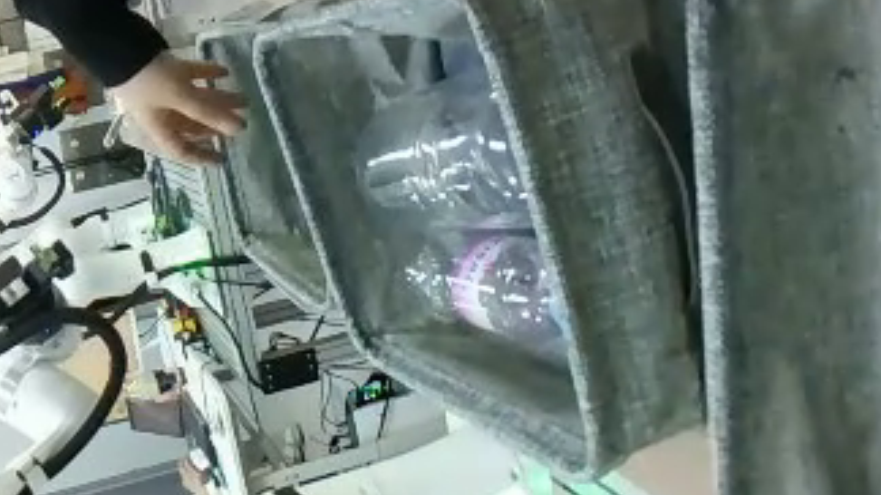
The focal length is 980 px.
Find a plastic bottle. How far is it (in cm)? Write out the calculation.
Location: (439, 156)
Endpoints: (443, 82), (443, 221)
Apparent size = 221 − 82 = 139 px
Physical size ≈ 8.0 cm
Distance from the camera = focal length × physical size / apparent size = 980 × 8.0 / 139 = 56.4 cm
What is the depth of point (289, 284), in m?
0.831
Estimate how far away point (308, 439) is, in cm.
248.6
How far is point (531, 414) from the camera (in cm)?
47.8
